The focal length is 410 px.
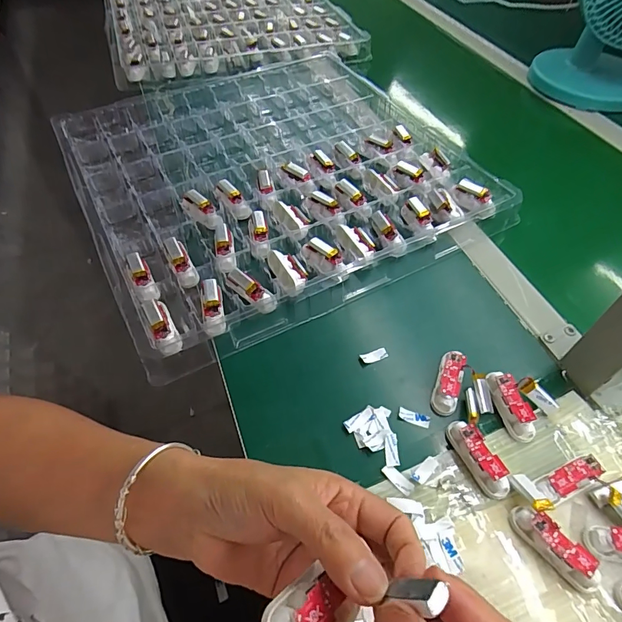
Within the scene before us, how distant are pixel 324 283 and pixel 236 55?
55.4 cm

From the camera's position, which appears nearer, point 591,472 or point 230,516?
point 230,516

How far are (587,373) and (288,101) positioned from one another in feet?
1.870

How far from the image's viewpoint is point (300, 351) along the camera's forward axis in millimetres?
397

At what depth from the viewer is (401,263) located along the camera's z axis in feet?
1.527

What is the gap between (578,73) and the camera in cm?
70.8

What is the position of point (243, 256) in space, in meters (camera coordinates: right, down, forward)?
(-0.074, -0.060, 0.451)

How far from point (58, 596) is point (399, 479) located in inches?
10.86

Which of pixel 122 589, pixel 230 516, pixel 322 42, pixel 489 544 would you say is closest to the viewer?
pixel 230 516

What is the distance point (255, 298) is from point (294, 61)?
523 millimetres

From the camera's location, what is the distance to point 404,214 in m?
0.500

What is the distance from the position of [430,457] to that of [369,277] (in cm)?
19.7

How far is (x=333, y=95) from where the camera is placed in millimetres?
682

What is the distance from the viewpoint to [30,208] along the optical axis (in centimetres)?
160.3

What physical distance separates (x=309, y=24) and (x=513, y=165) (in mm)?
497

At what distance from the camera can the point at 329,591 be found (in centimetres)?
18.5

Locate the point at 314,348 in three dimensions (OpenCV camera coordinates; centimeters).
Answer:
(0.3, 3.7, 39.9)

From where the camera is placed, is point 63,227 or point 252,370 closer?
point 252,370

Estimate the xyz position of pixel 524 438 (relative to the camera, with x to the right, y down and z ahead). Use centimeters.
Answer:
(17.7, 10.5, 34.1)

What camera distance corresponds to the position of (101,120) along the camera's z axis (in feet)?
1.988

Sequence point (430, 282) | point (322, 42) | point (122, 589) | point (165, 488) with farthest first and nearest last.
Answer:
point (322, 42) → point (430, 282) → point (122, 589) → point (165, 488)

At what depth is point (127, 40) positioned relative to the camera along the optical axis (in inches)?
30.46
